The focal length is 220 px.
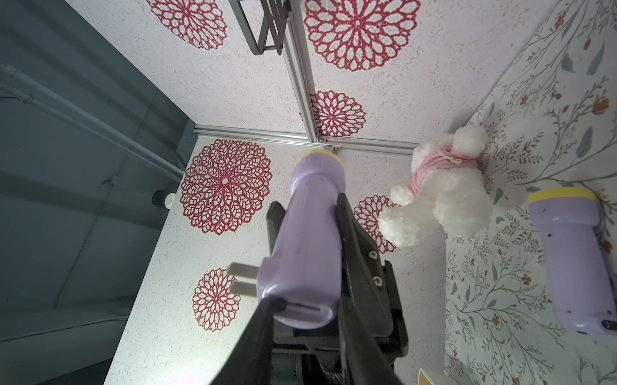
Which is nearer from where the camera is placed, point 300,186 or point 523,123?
point 300,186

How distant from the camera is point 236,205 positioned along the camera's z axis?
785 mm

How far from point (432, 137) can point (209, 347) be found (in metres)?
0.89

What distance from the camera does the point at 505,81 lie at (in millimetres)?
382

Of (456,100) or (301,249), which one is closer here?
(301,249)

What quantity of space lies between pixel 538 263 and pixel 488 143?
229mm

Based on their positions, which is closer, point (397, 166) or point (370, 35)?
point (370, 35)

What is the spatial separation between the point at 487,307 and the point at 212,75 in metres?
0.79

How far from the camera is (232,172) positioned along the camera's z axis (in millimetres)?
833

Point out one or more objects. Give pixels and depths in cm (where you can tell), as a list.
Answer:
- plug [241,272]
- flashlight [310,233]: 10.9 cm

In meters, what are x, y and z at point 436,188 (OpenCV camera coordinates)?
(0.249, -0.001, 0.411)

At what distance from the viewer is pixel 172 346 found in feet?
2.21

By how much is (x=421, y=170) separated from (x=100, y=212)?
313.0 centimetres

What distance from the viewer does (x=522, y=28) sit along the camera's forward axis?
13.83 inches

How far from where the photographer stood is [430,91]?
50.2 cm

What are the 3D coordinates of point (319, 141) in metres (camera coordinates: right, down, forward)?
(0.050, -0.155, 0.766)

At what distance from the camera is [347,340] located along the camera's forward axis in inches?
2.83

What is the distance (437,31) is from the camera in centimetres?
38.8
